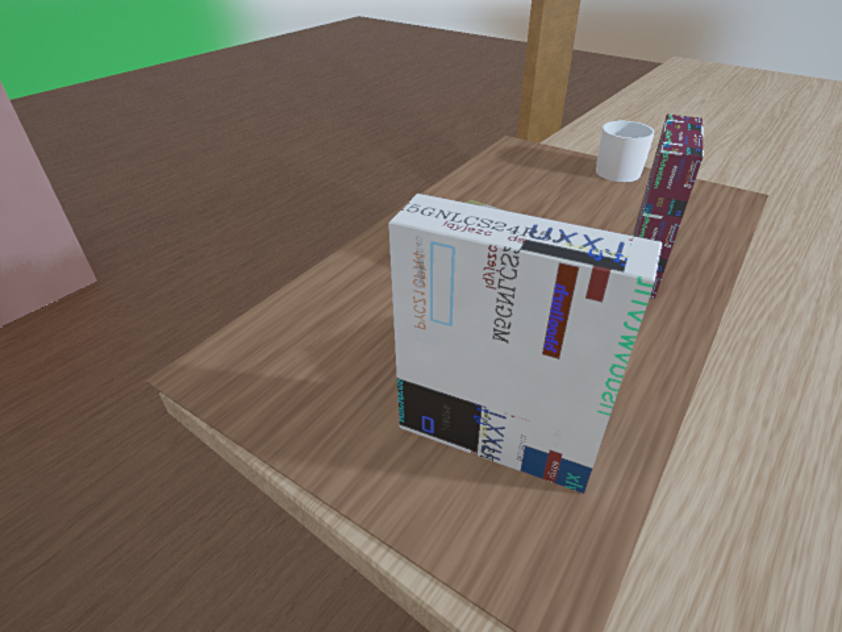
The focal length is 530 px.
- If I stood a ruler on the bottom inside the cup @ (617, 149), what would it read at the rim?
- about 2 inches
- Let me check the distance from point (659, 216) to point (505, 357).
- about 9 inches
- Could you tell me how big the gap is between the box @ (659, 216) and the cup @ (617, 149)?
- about 6 inches
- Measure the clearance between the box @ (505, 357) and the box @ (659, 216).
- about 7 inches
